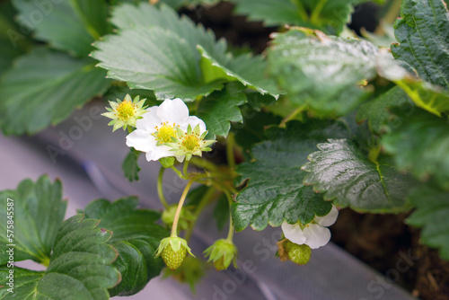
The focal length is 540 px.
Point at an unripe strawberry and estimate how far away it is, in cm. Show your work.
Pixel: (173, 251)
Opposite edges: (169, 268), (177, 236)
Apparent size = sqrt((177 - 169)^2 + (268 - 236)^2) = 33 px
Actual size ≈ 1.3 cm
Depth = focal length * actual size / apparent size = 540 * 1.3 / 33 = 21.3 cm
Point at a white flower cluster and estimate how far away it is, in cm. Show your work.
Pixel: (169, 132)
Opposite edges: (127, 135), (206, 133)
Apparent size = sqrt((206 - 127)^2 + (135 - 133)^2) = 79 px
Actual size ≈ 3.1 cm
Depth = focal length * actual size / apparent size = 540 * 3.1 / 79 = 21.2 cm
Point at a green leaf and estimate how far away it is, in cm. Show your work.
Pixel: (281, 178)
Opposite edges: (252, 227), (319, 122)
Apparent size = sqrt((319 - 252)^2 + (227 - 122)^2) = 125 px
Actual size ≈ 5.1 cm
Depth = focal length * actual size / apparent size = 540 * 5.1 / 125 = 22.0 cm
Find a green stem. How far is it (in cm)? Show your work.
Pixel: (180, 207)
Opposite edges: (171, 235), (192, 177)
Apparent size = sqrt((192 - 171)^2 + (235 - 177)^2) = 62 px
Actual size ≈ 2.4 cm
Depth = focal length * actual size / apparent size = 540 * 2.4 / 62 = 20.9 cm
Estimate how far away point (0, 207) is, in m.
0.25
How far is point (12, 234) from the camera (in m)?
0.24
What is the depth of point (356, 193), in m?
0.20
